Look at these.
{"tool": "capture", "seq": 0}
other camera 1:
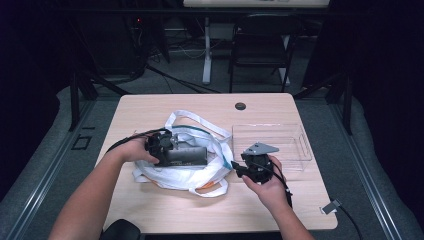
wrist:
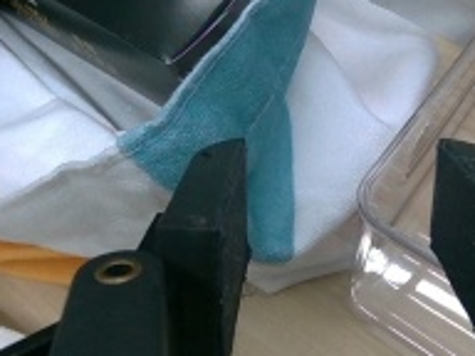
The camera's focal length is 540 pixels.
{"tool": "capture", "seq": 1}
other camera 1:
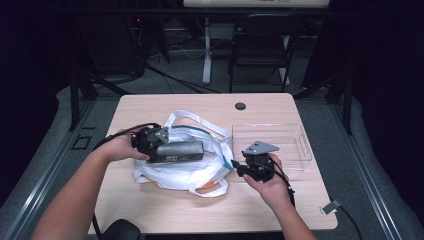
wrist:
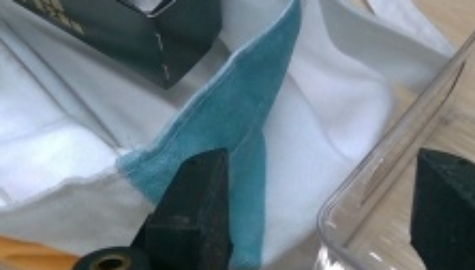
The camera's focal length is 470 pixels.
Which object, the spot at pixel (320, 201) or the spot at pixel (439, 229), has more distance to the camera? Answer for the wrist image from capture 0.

The spot at pixel (320, 201).

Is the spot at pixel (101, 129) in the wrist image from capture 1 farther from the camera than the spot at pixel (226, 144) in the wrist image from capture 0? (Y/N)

Y.

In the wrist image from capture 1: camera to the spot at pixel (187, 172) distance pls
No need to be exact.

9 centimeters.

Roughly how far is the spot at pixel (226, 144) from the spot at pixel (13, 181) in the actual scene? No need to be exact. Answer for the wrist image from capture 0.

12 centimeters.

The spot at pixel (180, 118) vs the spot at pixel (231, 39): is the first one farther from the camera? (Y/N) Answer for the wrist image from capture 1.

N.

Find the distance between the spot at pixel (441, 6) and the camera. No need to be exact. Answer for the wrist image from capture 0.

19 centimeters.

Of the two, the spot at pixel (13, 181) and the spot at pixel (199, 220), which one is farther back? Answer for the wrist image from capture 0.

The spot at pixel (13, 181).

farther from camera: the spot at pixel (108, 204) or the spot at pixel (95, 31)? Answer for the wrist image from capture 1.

The spot at pixel (95, 31).

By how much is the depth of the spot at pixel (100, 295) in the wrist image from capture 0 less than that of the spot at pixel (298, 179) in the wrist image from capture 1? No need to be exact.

10 centimeters.

